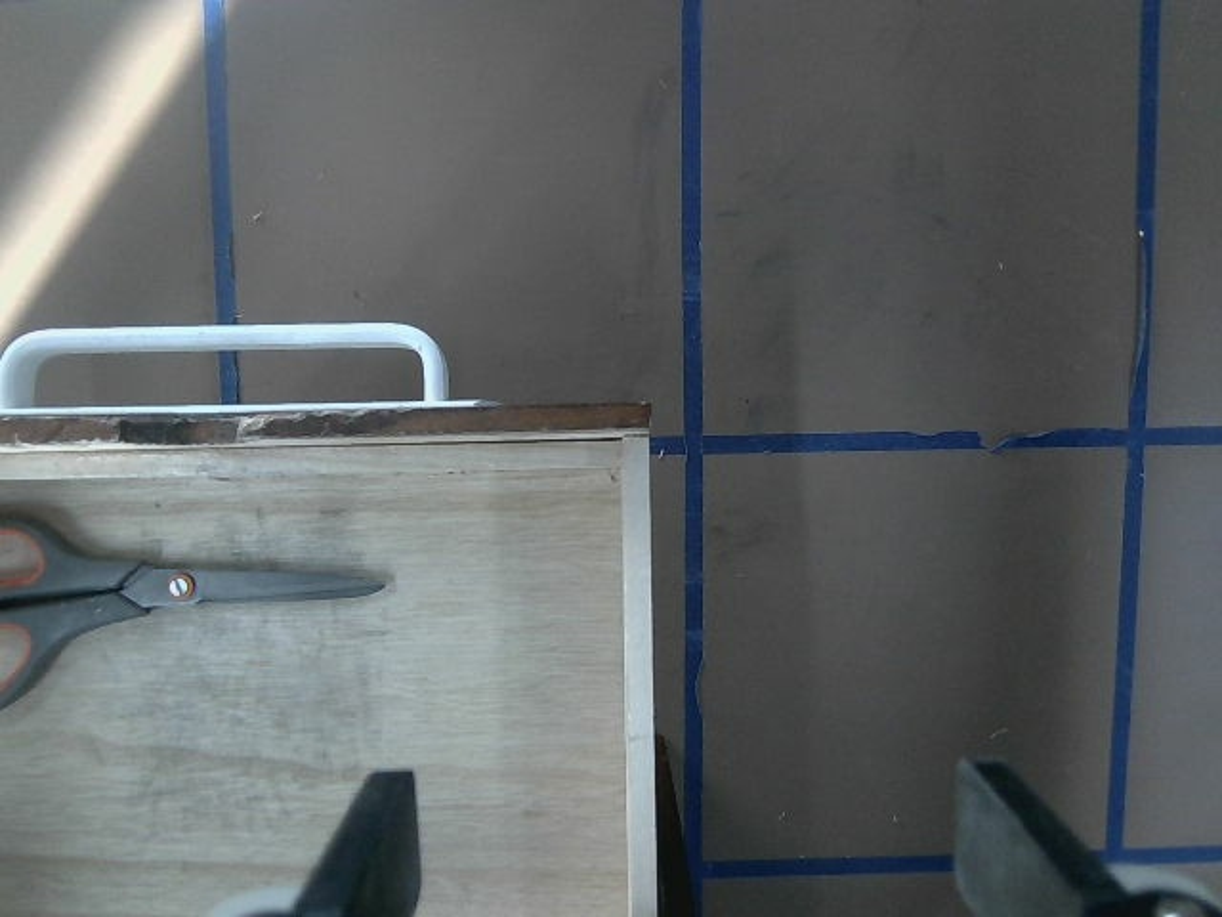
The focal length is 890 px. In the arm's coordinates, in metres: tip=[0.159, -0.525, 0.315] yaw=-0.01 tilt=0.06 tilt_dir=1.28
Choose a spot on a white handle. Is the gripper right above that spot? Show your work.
White handle: pixel (23, 358)
Where the gripper would land: (645, 606)
Error right in the picture: about -0.226 m
Error up in the picture: about 0.094 m
Picture right, in the arm's axes = (cos(yaw), sin(yaw)) = (cos(-0.01), sin(-0.01)) = (1.000, -0.010)
Picture up, in the arm's axes = (-sin(yaw), cos(yaw)) = (0.010, 1.000)
Move = error right * picture right + error up * picture up = -0.226 * (1.000, -0.010) + 0.094 * (0.010, 1.000) = (-0.225, 0.096) m
Goal = tip + move = (0.159, -0.525) + (-0.225, 0.096) = (-0.066, -0.429) m
Distance to move = sqrt((-0.225)^2 + 0.096^2) = 0.245 m
Lined up (within 0.02 m)? 0.245 >= 0.02, so no
